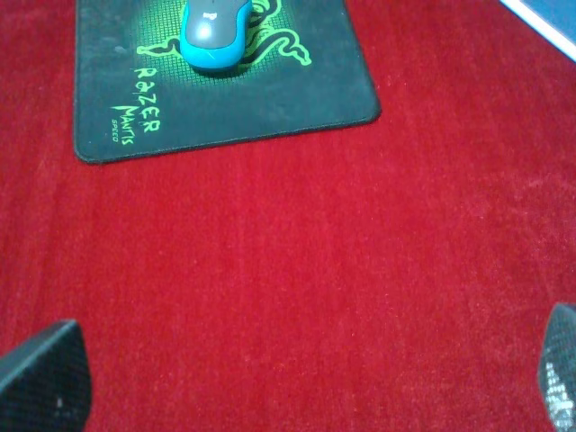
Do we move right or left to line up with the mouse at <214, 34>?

Pretty sure it's left.

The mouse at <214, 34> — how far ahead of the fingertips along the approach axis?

It's 37.0 cm.

